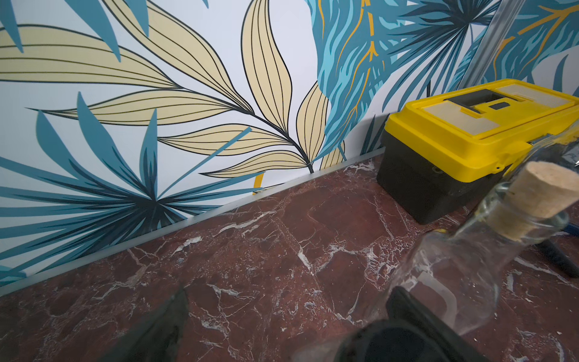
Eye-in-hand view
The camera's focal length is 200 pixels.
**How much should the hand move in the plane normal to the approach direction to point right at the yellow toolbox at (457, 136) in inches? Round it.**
10 inches to the right, 0 inches up.

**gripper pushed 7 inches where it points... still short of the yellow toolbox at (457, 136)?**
Yep.

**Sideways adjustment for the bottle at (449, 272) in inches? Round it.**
4 inches to the right.

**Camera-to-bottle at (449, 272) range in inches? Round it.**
6 inches.

